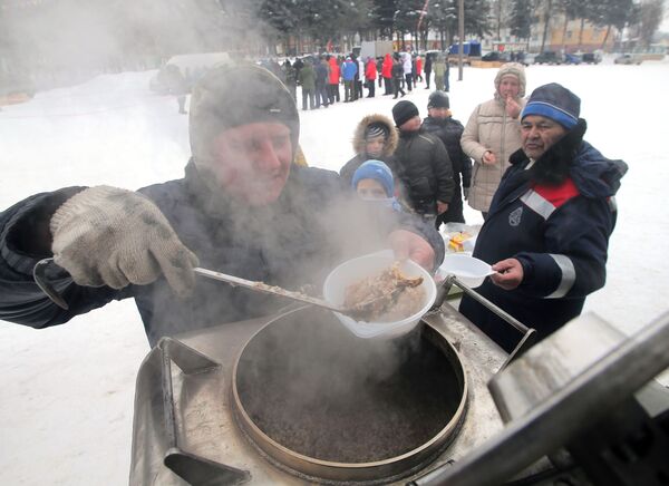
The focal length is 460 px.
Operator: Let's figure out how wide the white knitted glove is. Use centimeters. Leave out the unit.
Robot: 11.9
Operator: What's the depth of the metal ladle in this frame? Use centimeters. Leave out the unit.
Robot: 57.6
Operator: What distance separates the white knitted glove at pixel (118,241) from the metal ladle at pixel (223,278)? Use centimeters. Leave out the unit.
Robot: 13.2
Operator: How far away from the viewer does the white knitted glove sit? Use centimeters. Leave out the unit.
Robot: 55.5
